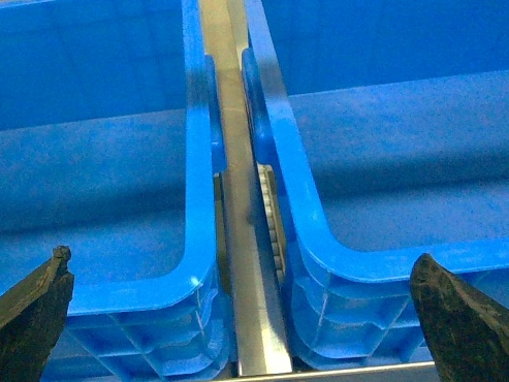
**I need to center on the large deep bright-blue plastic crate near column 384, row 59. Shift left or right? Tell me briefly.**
Easy: right.

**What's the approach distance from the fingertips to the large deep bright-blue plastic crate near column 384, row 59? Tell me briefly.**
Estimated 0.397 m.

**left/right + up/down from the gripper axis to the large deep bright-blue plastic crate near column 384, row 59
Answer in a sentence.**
Shift 0.189 m to the right and 0.047 m down.

